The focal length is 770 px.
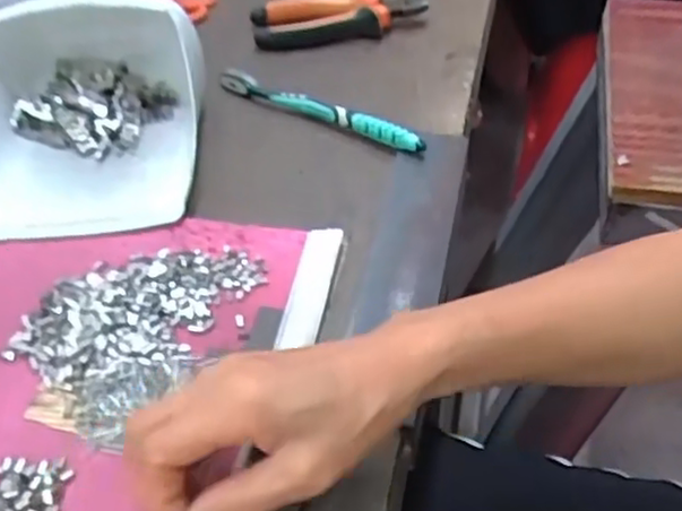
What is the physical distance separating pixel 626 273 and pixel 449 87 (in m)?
0.30

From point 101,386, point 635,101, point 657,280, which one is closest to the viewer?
point 657,280

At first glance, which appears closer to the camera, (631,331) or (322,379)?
(322,379)

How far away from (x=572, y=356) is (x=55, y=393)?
0.27m

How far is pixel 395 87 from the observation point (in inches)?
24.92

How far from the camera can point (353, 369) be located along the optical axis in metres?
0.33

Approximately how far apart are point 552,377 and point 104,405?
235 mm

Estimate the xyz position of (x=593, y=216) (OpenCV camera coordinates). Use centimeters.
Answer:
(32.9, -5.1, 97.6)

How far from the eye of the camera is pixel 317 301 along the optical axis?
0.46 meters

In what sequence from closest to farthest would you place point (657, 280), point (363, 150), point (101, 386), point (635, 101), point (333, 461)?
point (333, 461), point (657, 280), point (101, 386), point (363, 150), point (635, 101)

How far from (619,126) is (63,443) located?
487 mm

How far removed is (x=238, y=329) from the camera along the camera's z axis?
1.476 feet

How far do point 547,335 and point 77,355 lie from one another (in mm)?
257

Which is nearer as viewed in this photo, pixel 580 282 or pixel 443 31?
pixel 580 282

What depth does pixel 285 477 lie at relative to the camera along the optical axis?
32.2 cm

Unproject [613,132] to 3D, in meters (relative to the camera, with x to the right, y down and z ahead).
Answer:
(0.231, -0.104, 0.631)

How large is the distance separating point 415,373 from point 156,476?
117 mm

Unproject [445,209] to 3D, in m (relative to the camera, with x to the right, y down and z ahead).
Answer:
(0.070, -0.031, 0.511)

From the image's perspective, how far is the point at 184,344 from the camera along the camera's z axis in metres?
0.44

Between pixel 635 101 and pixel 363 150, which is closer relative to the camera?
pixel 363 150

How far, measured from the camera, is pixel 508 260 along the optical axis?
3.409 feet

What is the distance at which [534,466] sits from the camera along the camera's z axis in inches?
21.50

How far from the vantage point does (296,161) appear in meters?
0.57
